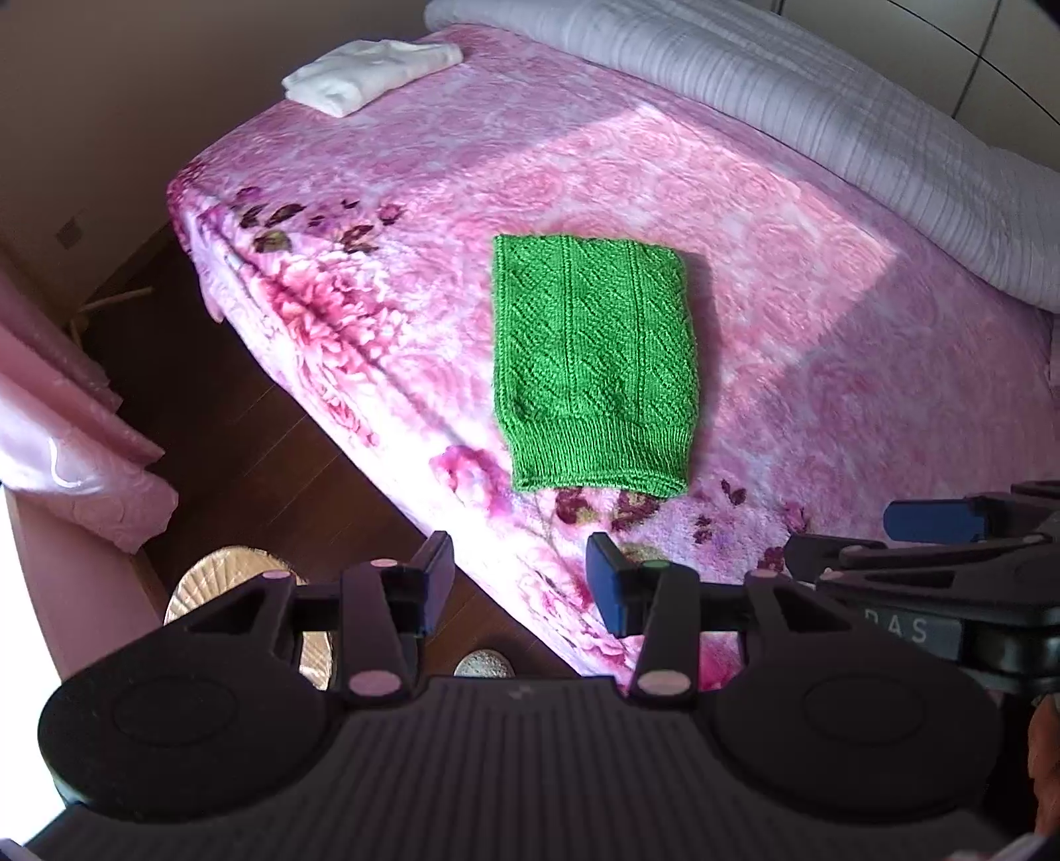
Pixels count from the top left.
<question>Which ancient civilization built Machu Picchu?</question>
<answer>The Inca</answer>
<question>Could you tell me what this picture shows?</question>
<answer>A gripper is held over a sunlit bed with a pink floral cover, where a folded green knit lies near a folded white cloth and a pale rolled-up duvet.</answer>
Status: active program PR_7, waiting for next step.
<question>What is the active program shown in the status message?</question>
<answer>PR_7</answer>
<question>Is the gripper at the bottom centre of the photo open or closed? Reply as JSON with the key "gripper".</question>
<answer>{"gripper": "open"}</answer>
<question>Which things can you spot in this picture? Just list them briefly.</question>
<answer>bed, floral bedspread, knitted item, folded cloth, rolled bedding, curtain, grippers</answer>
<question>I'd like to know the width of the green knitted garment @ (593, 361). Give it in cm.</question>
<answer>19.6 cm</answer>
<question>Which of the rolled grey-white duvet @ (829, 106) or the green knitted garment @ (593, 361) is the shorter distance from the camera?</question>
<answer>The green knitted garment</answer>
